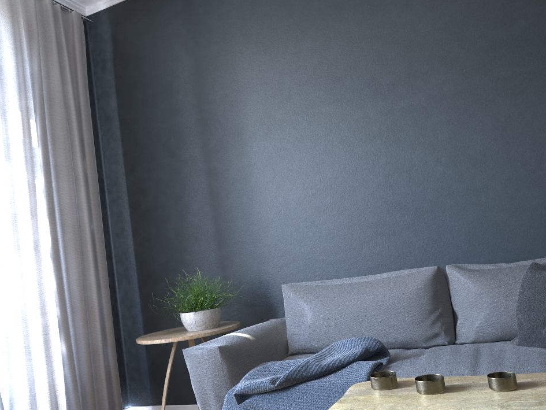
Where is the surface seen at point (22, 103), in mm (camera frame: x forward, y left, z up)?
(2980, 1440, 583)

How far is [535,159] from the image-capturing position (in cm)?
260

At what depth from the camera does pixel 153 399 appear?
3.49 metres

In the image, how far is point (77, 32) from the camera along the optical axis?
11.3 feet

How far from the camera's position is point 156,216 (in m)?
3.55

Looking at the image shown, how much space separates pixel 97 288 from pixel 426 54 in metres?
2.39

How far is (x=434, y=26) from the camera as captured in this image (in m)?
2.84

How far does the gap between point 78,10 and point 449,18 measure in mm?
2630

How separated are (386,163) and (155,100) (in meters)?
1.69

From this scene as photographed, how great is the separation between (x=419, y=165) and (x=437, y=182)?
0.14 meters

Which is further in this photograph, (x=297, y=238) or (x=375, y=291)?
(x=297, y=238)

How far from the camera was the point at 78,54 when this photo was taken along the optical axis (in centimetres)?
344

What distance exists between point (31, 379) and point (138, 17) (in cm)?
248

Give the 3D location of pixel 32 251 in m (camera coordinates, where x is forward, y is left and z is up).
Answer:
(2.87, 1.34, -0.26)

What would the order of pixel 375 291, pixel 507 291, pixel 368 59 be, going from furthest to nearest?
pixel 368 59
pixel 375 291
pixel 507 291

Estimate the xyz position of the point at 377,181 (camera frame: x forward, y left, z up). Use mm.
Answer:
(2930, -600, 135)

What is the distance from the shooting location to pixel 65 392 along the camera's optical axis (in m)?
2.84

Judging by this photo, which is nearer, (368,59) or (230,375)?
(230,375)

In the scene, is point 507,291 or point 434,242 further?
point 434,242

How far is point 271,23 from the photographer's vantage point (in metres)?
3.26

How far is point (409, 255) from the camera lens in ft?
9.30

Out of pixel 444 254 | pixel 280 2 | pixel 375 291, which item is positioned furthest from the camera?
pixel 280 2

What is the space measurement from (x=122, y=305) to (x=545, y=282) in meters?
2.71
